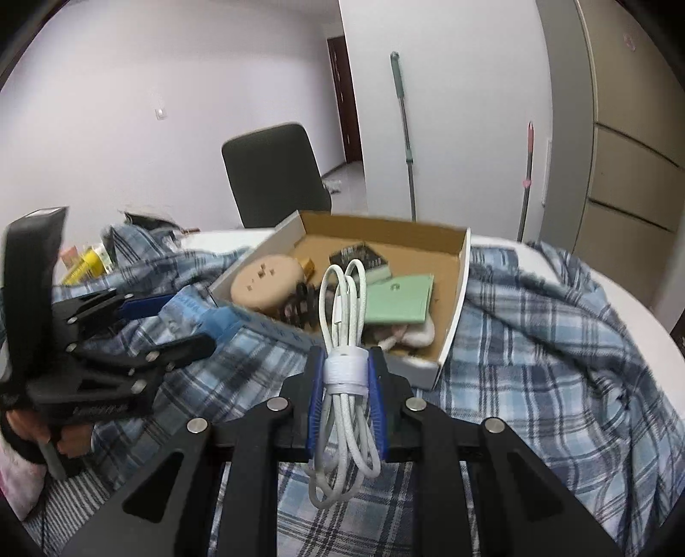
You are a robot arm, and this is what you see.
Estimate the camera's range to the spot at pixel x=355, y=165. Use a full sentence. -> In this image, the depth of the spot at pixel x=355, y=165 is roughly 3.885 m.
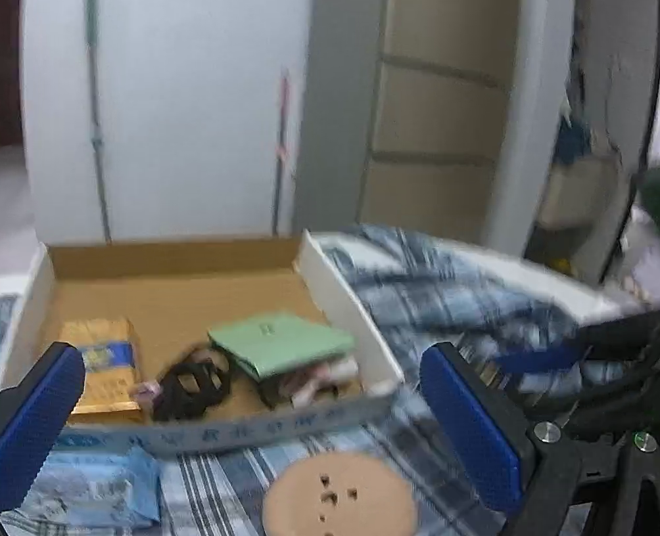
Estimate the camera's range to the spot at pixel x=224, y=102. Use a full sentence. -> In this image, the depth of the spot at pixel x=224, y=102 is roughly 1.247 m.
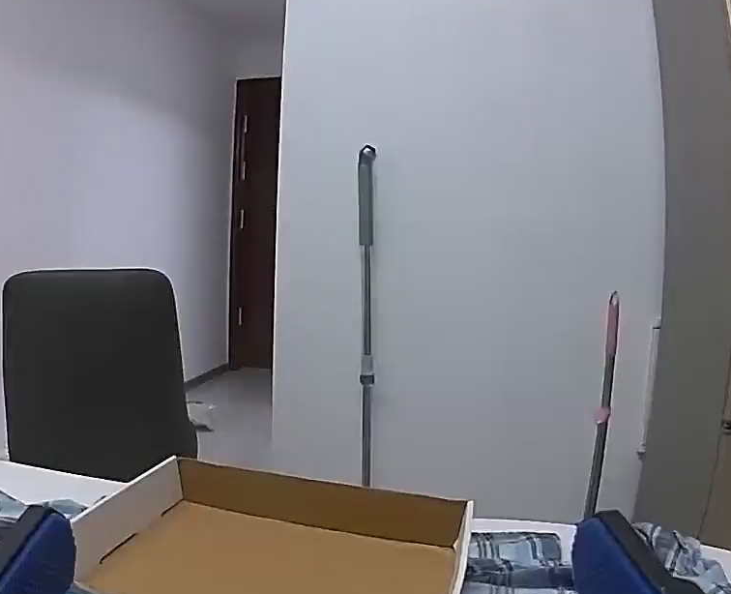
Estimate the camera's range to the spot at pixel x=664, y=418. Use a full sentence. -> In this image, the depth of the spot at pixel x=664, y=418 is roughly 1.222 m.
